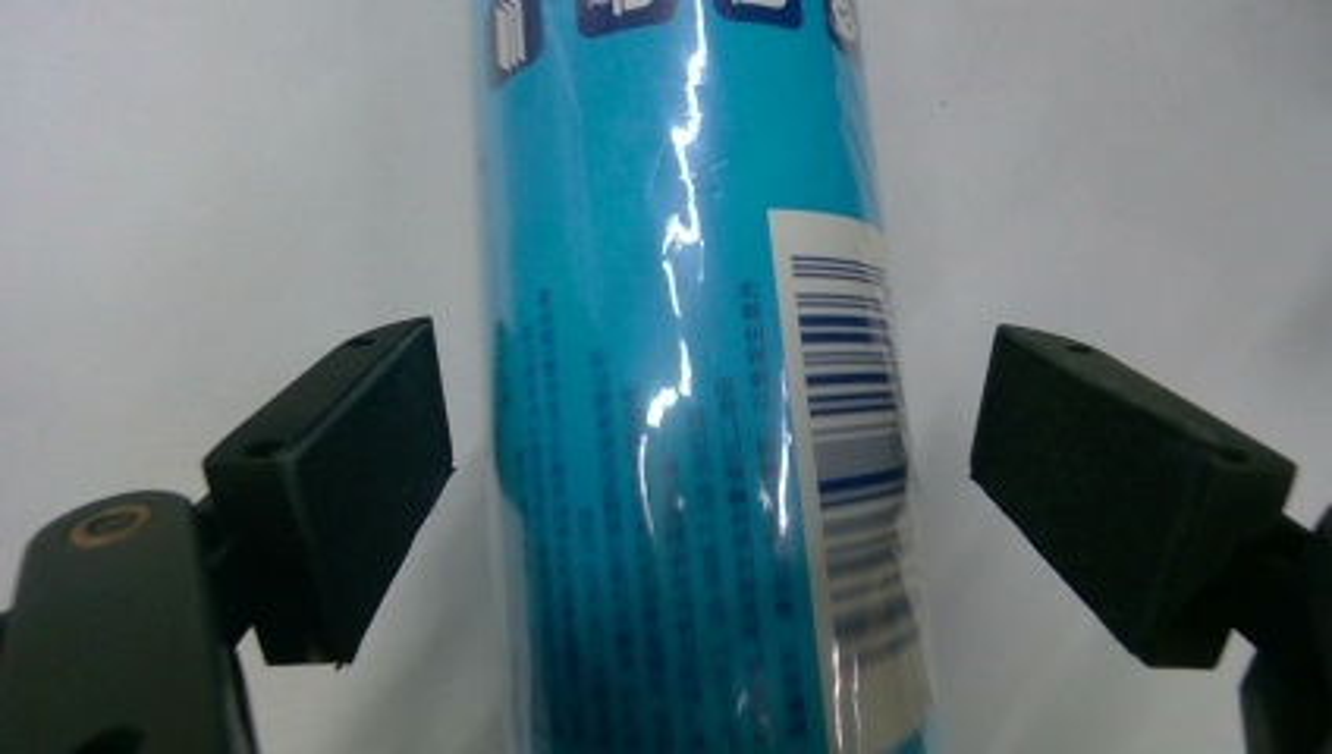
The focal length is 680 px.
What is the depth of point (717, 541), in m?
0.071
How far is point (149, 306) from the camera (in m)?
0.129
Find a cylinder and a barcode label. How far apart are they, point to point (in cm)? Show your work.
Cylinder: pixel (692, 391), depth ≈ 7.2 cm
Barcode label: pixel (849, 409), depth ≈ 7.6 cm
Offset in the image plane ≈ 1.8 cm
Depth offset = 7.6 - 7.2 = 0.4 cm
Distance = √(offset in the image plane² + depth offset²) = √(1.8² + 0.4²) = 1.8 cm
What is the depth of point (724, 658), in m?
0.070
